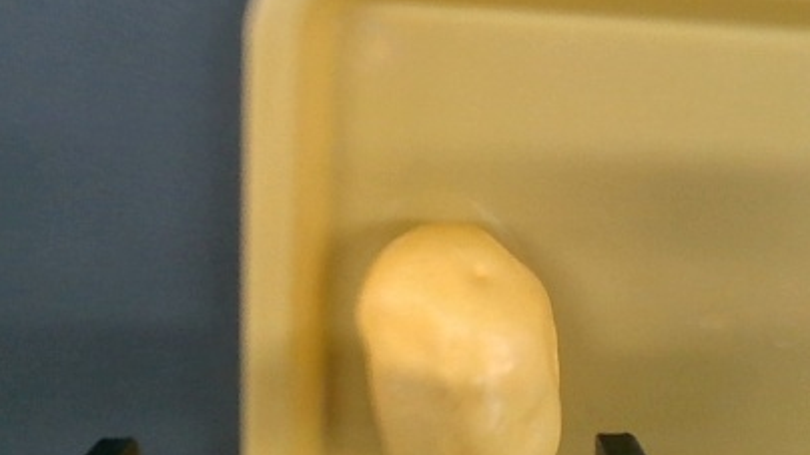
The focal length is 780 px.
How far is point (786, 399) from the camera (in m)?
0.297
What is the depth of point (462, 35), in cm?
26.0
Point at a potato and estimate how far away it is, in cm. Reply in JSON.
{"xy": [456, 319], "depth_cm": 23.0}
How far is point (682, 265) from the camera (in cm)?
28.2
